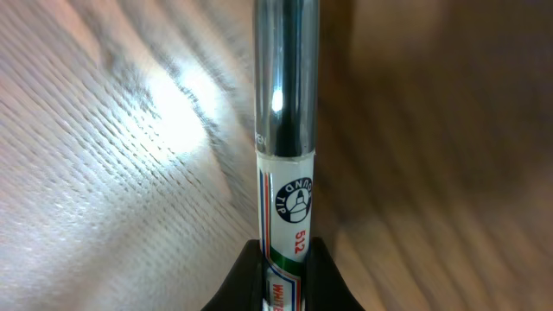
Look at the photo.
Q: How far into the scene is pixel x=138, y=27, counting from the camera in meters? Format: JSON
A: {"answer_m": 0.081}
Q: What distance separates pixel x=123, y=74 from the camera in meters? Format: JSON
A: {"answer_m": 0.088}
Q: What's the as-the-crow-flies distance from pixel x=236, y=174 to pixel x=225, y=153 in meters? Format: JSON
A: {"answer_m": 0.009}
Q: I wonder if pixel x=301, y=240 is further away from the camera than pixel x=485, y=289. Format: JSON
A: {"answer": false}
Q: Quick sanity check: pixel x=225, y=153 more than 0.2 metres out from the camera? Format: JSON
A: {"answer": false}
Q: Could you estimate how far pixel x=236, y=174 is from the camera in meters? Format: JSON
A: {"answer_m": 0.100}
